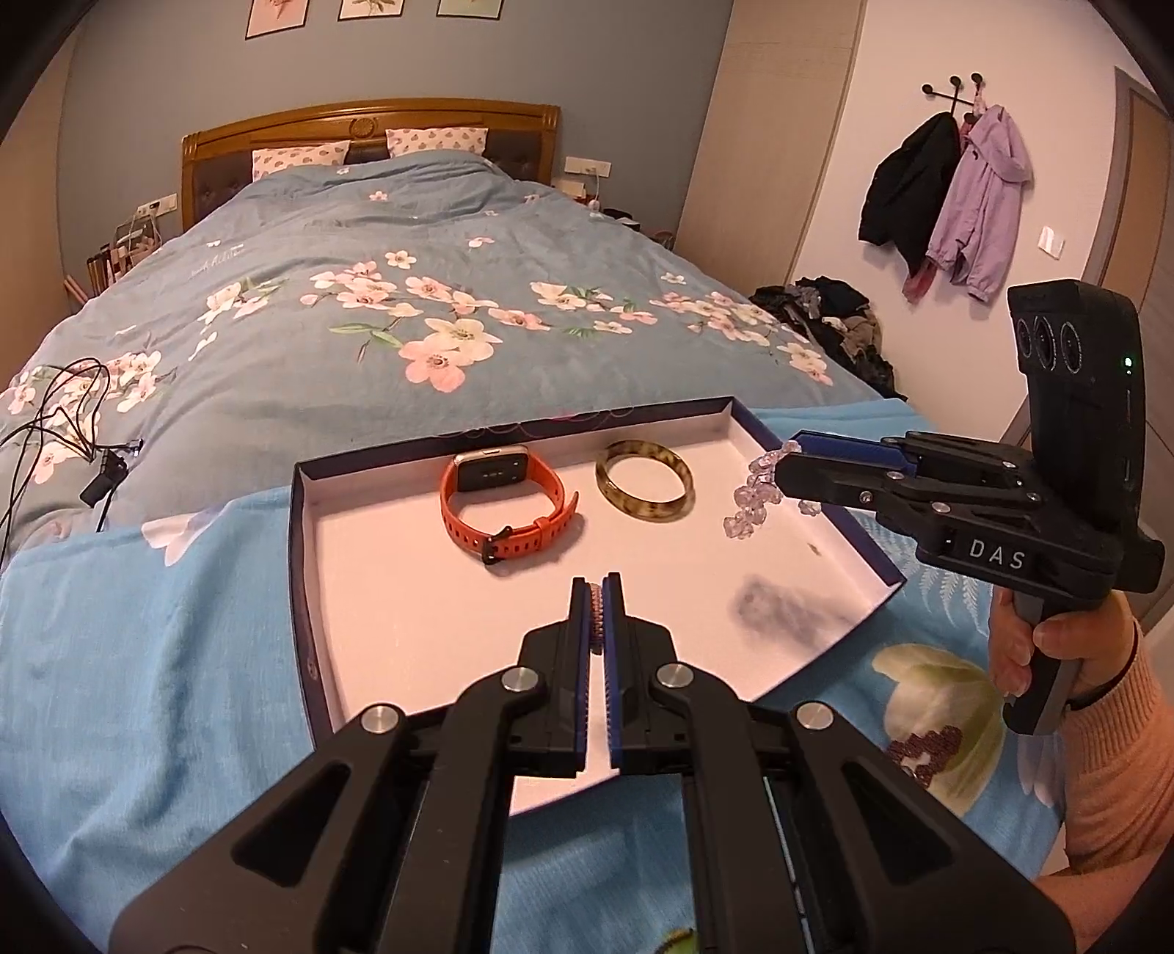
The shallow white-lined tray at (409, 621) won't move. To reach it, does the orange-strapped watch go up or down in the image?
Down.
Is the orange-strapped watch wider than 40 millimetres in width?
Yes.
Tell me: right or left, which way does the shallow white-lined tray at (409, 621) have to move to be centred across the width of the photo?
Right.
